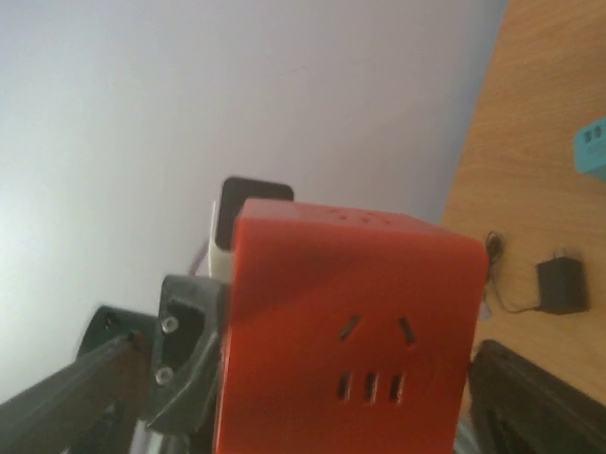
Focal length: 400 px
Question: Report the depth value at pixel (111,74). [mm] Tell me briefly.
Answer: Looks like 570 mm.

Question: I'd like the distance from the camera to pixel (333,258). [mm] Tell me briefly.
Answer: Close to 84 mm.

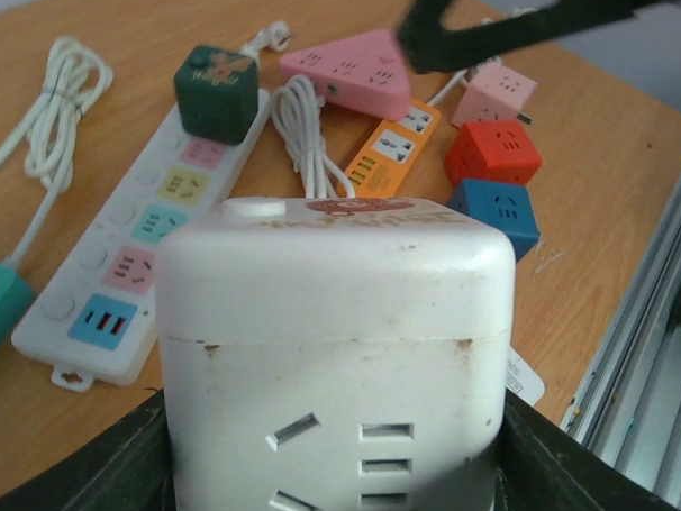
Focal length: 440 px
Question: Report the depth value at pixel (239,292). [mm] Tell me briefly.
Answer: Looks like 61 mm.

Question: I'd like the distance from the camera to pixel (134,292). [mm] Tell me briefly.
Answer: Close to 304 mm.

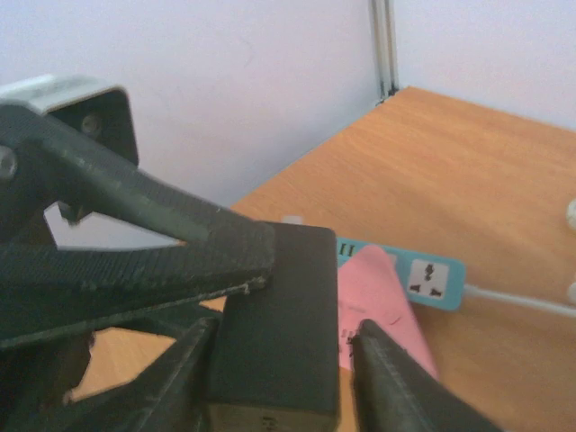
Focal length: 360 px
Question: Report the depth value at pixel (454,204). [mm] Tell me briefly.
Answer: Looks like 438 mm.

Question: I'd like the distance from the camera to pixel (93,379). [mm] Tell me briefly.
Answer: Close to 407 mm.

